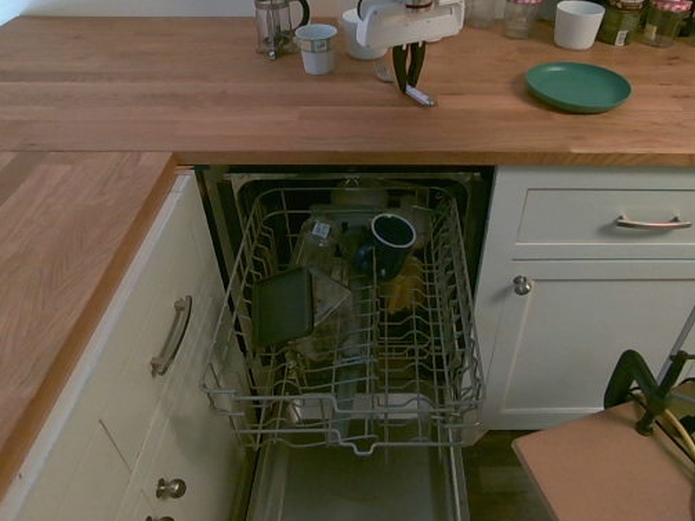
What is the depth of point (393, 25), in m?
0.92
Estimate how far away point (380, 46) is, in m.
0.93
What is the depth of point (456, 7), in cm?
95.1
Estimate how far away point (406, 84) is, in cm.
101.1
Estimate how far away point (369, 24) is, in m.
0.90
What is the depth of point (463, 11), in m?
0.96
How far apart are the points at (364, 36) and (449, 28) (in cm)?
16.8
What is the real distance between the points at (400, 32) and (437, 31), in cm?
7.6
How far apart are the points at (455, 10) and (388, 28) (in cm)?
13.0
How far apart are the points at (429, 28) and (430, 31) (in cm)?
0.6
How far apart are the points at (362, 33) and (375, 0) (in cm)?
5.5
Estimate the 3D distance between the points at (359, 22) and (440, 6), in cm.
14.2
